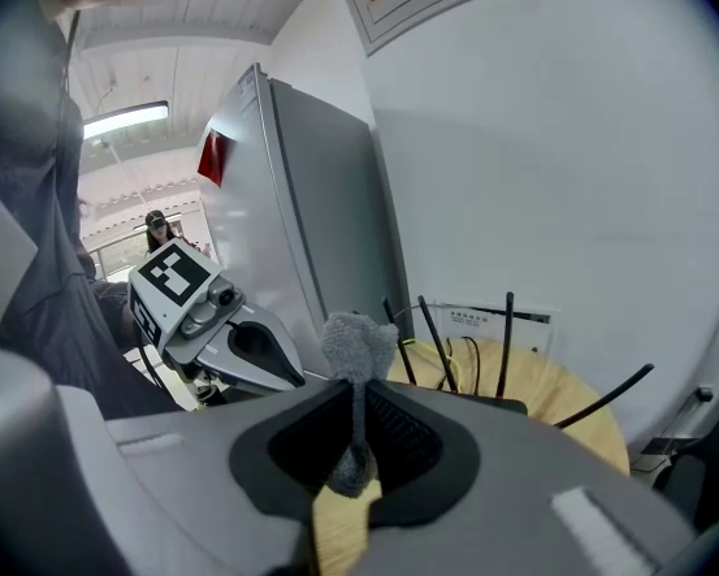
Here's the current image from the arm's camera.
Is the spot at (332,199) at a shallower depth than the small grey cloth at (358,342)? no
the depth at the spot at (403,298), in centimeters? 90.7 cm
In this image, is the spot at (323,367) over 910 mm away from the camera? no
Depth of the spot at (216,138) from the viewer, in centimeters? 39.9 cm
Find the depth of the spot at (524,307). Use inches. 15.5 in
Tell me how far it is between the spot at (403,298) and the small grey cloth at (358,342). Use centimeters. 82.6 cm
